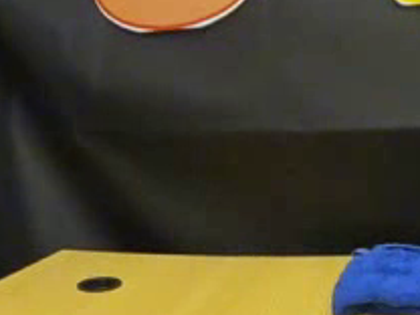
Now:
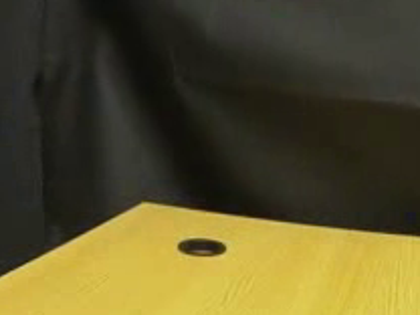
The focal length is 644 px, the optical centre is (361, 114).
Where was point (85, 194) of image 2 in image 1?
[17, 249]
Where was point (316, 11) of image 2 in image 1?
[188, 51]
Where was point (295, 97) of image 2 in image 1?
[181, 134]
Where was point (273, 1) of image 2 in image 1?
[149, 47]
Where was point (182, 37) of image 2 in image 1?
[77, 90]
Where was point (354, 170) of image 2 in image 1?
[245, 198]
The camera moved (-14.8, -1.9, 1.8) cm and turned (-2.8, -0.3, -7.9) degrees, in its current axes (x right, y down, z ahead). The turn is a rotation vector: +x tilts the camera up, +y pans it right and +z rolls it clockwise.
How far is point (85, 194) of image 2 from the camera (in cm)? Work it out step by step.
Match in image 1: (17, 249)
Lens distortion: too large to triangulate
Depth ≈ 89.2 cm
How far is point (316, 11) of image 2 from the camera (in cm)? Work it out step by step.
Match in image 1: (188, 51)
Lens distortion: too large to triangulate
Depth ≈ 80.3 cm
